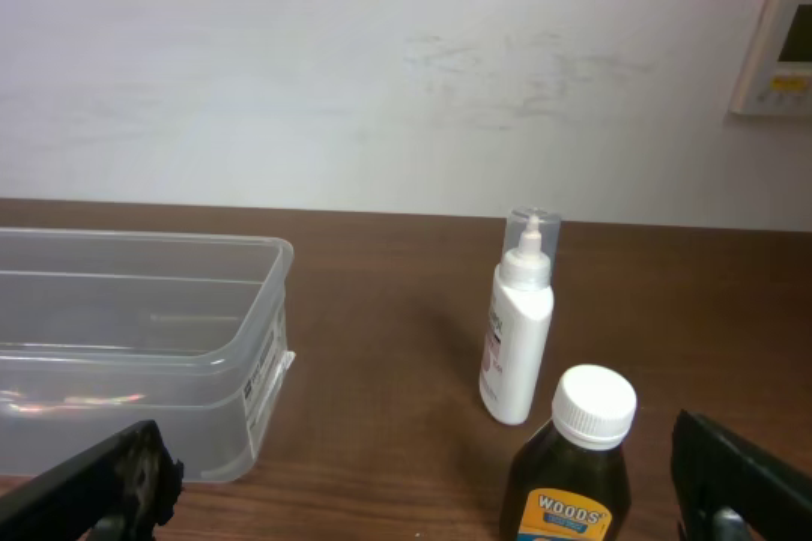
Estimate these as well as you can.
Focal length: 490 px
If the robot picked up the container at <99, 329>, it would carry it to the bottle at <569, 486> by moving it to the right in the frame.
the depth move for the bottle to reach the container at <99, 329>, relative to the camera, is farther
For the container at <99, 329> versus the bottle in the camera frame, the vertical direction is up.
